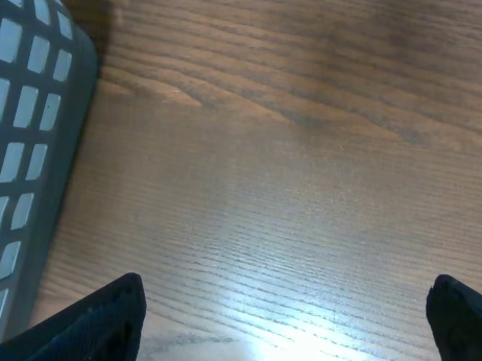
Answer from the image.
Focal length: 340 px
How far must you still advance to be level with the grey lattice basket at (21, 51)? 5.5 in
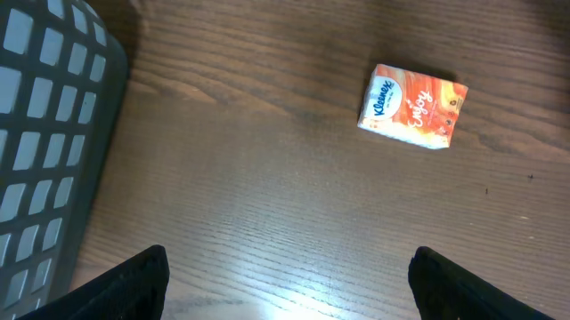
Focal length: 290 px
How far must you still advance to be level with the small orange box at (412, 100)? 6.2 in
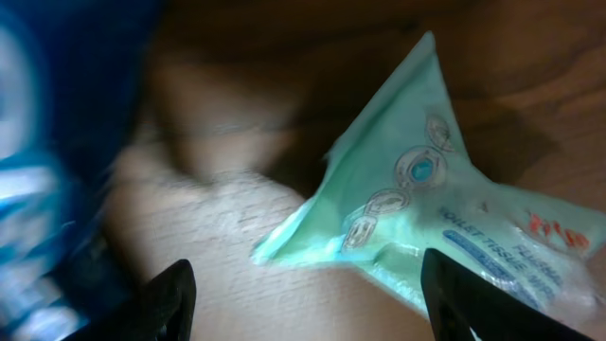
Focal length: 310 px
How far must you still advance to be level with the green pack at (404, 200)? 1.4 in
